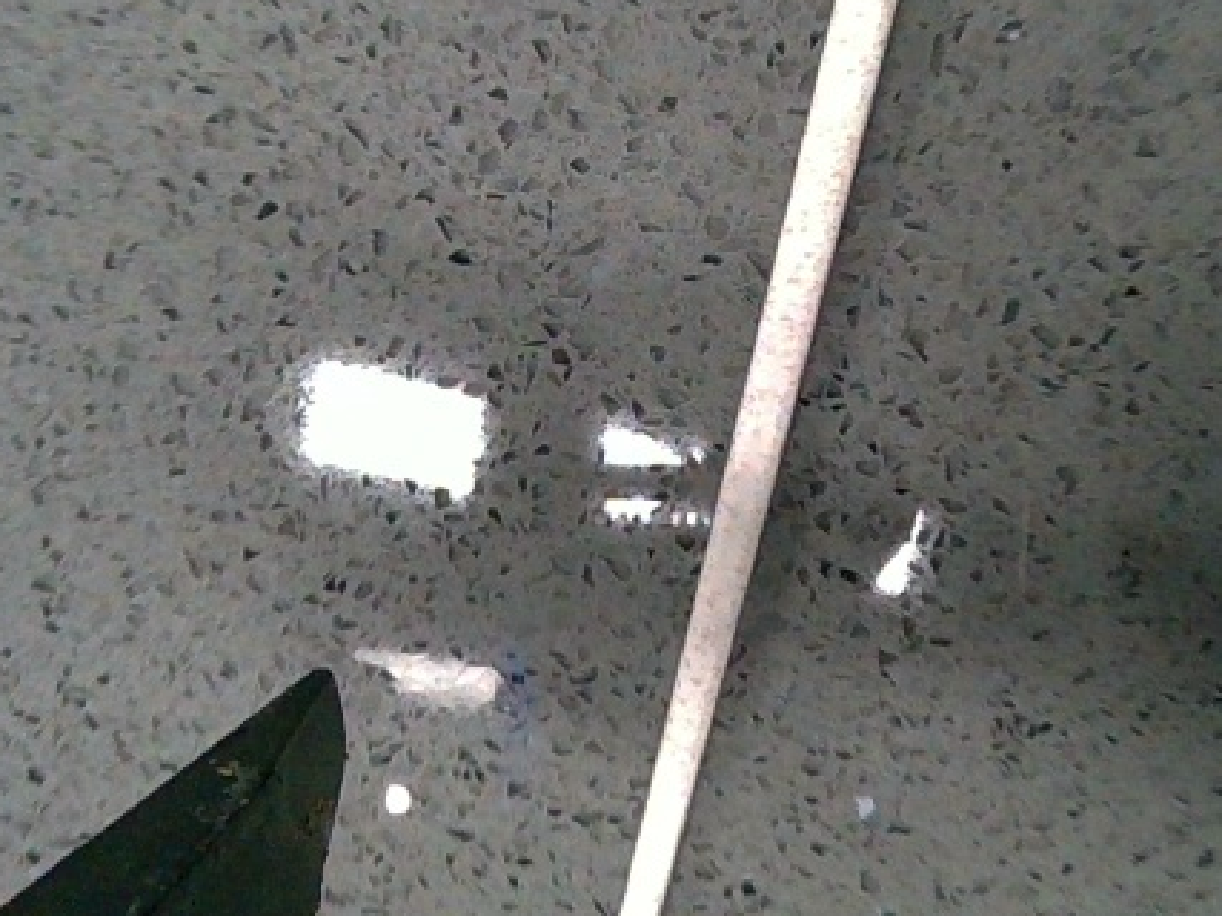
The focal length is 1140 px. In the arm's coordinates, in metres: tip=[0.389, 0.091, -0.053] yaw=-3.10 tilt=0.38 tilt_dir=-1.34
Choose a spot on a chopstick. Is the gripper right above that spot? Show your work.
Chopstick: pixel (776, 373)
Going straight down, the gripper lands at: (787, 561)
Error right in the picture ≈ -0.002 m
Error up in the picture ≈ 0.025 m
Picture right, in the arm's axes = (cos(yaw), sin(yaw)) = (cos(-3.10), sin(-3.10)) = (-0.999, -0.042)
Picture up, in the arm's axes = (-sin(yaw), cos(yaw)) = (0.042, -0.999)
Move = error right · picture right + error up · picture up = -0.002 · (-0.999, -0.042) + 0.025 · (0.042, -0.999) = (0.003, -0.025) m
New position = tip + move = (0.389, 0.091) + (0.003, -0.025) = (0.392, 0.066) m
Length of the move = √(0.003² + (-0.025)²) = 0.025 m
Lined up (within 0.02 m)? 0.025 ≥ 0.02, so no
